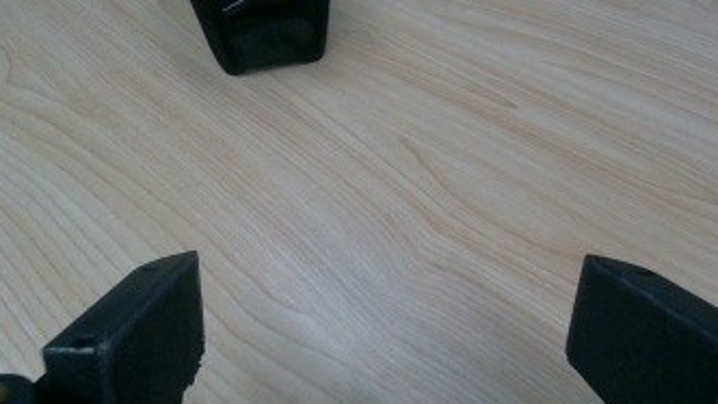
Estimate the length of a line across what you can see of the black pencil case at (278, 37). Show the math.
Physical size ≈ 6.1 cm
Edges: (206, 37), (325, 37)
Apparent size = 325 - 206 = 119 px
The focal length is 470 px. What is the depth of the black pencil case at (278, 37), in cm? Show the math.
Distance = focal length · physical size / apparent size = 470 · 6.1 / 119 = 24.1 cm
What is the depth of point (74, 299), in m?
0.17
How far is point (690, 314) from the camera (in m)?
0.07
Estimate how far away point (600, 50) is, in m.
0.26
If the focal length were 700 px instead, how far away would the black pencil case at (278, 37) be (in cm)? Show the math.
Distance = focal length · physical size / apparent size = 700 · 6.1 / 119 = 35.9 cm
